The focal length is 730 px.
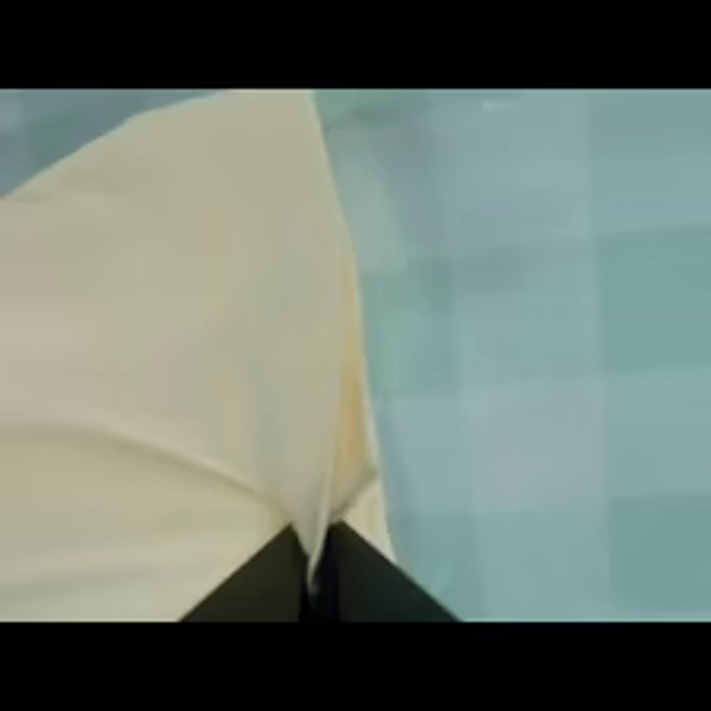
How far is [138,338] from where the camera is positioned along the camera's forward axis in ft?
0.744

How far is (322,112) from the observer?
20.9cm

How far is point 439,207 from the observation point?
0.209 meters

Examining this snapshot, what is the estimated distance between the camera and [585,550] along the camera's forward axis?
0.225 m

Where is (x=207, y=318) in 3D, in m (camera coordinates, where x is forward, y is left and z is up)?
(0.224, 0.031, 0.024)

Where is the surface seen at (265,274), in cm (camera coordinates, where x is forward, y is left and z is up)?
(22.1, 1.3, 3.7)

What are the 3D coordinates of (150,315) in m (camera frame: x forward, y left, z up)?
(0.226, 0.049, 0.025)

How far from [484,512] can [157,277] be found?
12.5 cm

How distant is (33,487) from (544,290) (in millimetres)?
173

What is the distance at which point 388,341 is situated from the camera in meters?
0.221

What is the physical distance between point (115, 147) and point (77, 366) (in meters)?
0.068

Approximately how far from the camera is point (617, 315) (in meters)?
0.207

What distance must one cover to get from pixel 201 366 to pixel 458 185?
0.094m

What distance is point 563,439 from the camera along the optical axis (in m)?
0.216

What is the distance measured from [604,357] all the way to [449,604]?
9.4cm

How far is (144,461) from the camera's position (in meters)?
0.233

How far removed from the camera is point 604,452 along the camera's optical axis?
215 millimetres

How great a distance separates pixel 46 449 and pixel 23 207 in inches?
3.00
